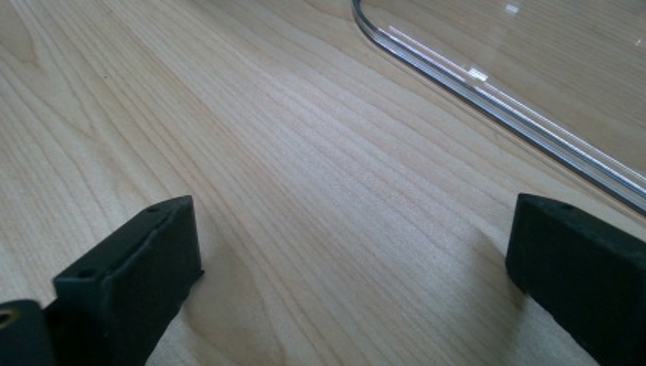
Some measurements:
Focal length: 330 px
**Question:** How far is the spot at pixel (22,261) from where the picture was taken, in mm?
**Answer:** 97 millimeters

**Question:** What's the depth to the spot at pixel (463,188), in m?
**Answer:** 0.108 meters

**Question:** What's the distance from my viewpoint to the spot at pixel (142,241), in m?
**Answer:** 0.061 meters

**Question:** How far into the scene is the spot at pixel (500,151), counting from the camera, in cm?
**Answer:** 11.4 centimeters

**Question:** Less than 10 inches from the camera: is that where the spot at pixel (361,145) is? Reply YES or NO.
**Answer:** YES

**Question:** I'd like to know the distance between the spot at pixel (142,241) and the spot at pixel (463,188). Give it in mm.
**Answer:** 92 millimeters

